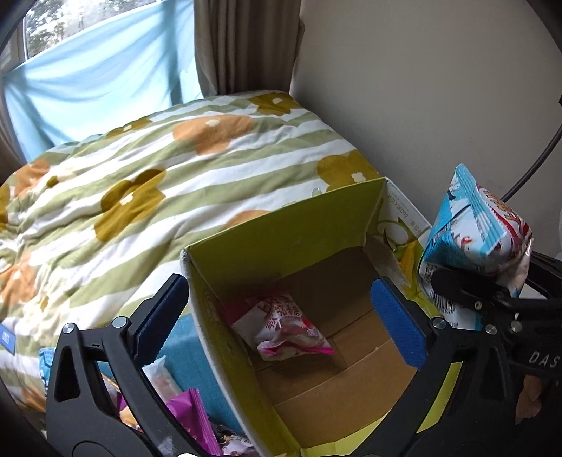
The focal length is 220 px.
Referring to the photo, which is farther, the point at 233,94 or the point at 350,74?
the point at 233,94

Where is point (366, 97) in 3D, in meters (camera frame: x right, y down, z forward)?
(0.350, -0.482, 0.741)

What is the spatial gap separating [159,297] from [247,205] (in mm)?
519

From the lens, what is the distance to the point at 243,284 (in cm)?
23.9

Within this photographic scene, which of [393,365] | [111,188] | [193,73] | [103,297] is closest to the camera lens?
[393,365]

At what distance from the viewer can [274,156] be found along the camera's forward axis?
0.718 m

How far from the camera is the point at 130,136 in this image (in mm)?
692

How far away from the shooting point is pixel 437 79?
431 millimetres

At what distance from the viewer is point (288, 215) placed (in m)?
0.214

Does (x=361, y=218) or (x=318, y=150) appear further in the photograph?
(x=318, y=150)

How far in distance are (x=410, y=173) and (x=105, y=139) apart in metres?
1.262

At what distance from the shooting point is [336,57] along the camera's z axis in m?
0.766

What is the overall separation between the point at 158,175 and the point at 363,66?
86.2cm

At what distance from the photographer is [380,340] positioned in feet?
0.734

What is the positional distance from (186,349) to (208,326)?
12.4 cm

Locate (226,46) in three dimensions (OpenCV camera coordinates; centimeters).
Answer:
(-26.8, -84.7, 81.2)

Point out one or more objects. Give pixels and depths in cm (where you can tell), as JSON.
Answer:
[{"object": "flowered quilt", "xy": [148, 183], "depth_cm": 57.7}, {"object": "pink snack packet", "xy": [285, 325], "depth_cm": 20.6}, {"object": "blue-and-white snack bag", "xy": [474, 225]}, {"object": "open yellow-green box", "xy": [281, 225], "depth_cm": 21.7}]

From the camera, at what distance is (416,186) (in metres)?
0.681
